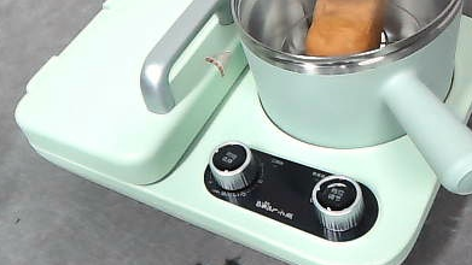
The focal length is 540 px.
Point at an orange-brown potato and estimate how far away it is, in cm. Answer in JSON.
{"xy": [347, 25], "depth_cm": 37.4}
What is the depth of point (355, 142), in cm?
39.7
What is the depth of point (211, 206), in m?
0.407
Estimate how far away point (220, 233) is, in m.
0.415
